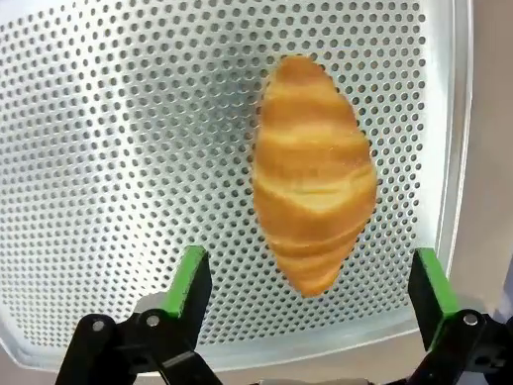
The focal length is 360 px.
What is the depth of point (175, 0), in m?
0.17
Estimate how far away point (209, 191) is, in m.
0.21
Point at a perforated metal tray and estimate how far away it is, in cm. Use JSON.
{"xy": [110, 107], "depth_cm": 18.2}
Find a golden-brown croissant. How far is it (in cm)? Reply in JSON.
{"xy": [312, 172], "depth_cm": 16.9}
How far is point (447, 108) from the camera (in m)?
0.22
